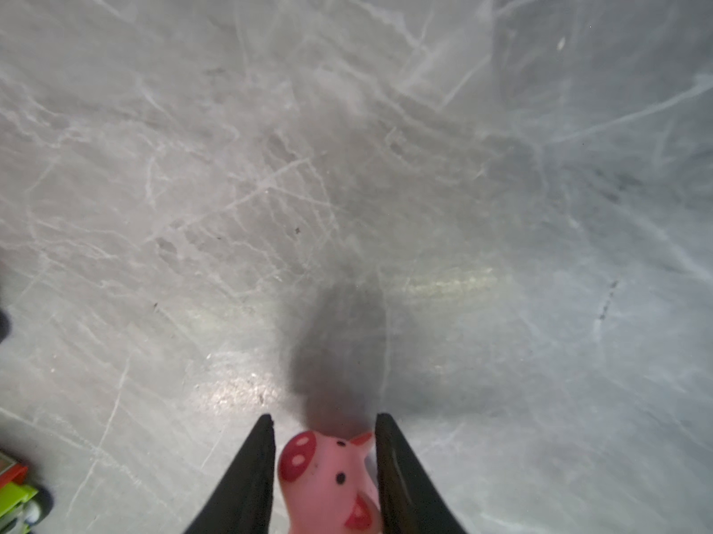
Depth estimate for the pig at pixel x=329, y=480, please. (Unit: m) Round it. Answer: 0.09
